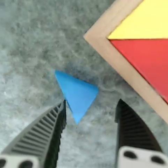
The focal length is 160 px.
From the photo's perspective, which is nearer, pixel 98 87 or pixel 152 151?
pixel 152 151

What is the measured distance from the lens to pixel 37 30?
101mm

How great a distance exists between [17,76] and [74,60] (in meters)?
0.043

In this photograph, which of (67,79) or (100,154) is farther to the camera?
(100,154)

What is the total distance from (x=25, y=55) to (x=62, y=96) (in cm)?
4.0

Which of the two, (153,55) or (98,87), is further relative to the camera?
(98,87)

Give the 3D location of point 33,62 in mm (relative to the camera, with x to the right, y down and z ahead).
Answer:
(-35, -15, 109)

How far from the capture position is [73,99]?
108 mm

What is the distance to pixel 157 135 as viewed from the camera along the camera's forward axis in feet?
0.468

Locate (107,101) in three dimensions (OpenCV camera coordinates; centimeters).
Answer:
(1.8, 1.4, 12.5)

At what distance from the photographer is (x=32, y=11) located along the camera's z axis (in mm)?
96

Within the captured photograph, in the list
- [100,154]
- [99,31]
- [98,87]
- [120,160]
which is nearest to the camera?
[120,160]

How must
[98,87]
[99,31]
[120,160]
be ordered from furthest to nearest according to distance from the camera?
[98,87]
[99,31]
[120,160]

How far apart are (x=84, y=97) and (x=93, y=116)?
0.097 feet

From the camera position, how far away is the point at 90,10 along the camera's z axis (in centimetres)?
9.6

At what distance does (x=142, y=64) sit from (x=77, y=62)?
4.2 centimetres

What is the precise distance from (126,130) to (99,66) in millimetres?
46

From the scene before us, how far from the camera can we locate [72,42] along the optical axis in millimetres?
104

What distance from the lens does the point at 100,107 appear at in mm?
127

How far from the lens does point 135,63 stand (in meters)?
0.101

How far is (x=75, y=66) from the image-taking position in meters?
0.111

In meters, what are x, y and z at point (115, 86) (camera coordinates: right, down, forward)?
(0.023, 0.002, 0.119)

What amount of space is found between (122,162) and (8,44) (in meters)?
0.095
